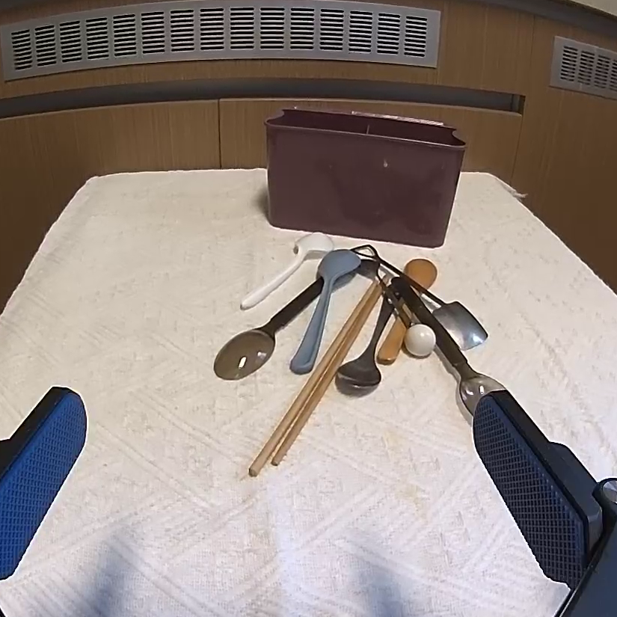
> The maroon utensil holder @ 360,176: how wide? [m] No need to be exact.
0.18m
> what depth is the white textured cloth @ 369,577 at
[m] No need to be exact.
0.17m
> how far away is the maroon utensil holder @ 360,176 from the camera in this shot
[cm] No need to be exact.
41cm
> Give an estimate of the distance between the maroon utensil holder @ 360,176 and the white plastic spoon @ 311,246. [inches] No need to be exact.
3in
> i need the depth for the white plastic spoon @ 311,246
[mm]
413mm
